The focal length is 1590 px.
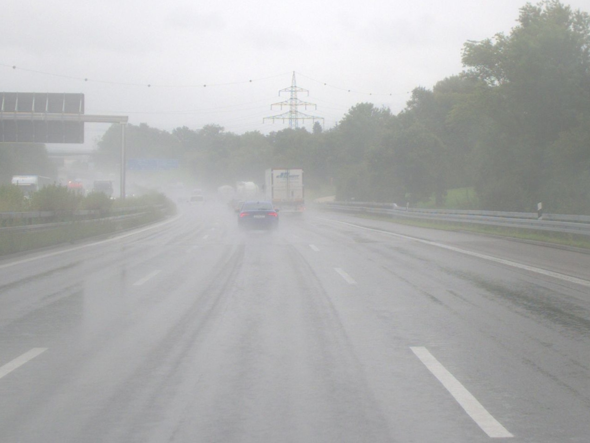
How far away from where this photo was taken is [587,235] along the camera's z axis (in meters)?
47.1

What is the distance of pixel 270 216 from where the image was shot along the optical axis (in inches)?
2677

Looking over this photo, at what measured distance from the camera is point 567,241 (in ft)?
155

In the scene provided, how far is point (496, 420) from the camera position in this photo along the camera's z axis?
10.9 metres

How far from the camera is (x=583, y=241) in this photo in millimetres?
45047

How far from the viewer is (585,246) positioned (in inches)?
1733
